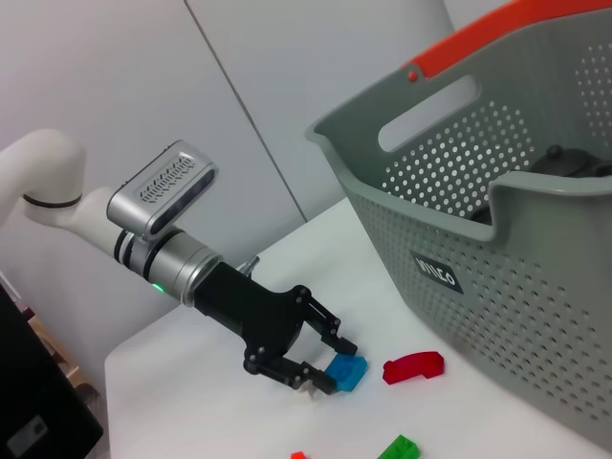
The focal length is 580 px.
camera to the spot at (539, 287) distance pls
[centimeters] No need to be exact. Digits only. 28
Does the spot at (506, 389) fall at a range of less than 80 cm from the camera? Yep.
Could you estimate how far the spot at (60, 236) is from the camera (centimeters)? No need to be exact. Digits only. 79
